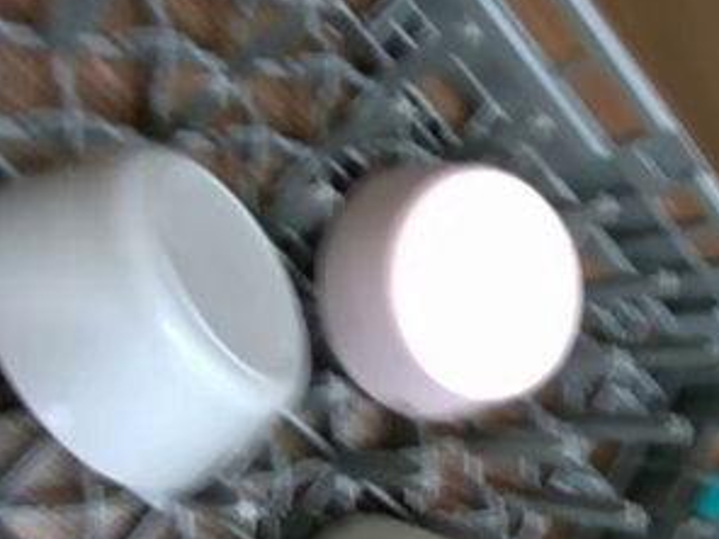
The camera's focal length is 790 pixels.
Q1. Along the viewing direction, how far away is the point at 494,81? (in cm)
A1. Around 41.6 centimetres.

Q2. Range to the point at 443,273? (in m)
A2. Depth: 0.314 metres.

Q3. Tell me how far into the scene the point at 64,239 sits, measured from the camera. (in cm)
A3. It's 24.4 centimetres away.

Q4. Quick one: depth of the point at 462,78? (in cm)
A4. 42.5 centimetres, roughly.

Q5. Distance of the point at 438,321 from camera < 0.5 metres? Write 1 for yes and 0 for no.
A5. 1

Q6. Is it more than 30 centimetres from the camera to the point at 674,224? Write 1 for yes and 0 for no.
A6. 1

